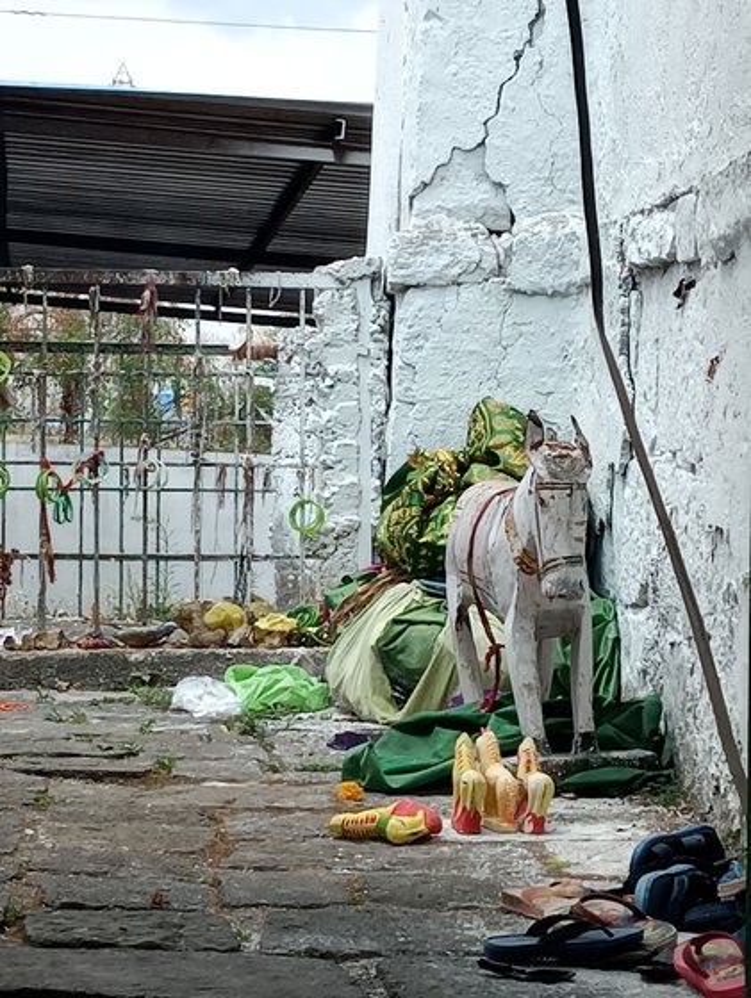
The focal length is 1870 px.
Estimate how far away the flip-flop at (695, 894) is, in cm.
472.3
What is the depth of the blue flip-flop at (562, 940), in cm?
434.0
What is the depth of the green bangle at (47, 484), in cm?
959.8
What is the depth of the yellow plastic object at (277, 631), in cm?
968.8
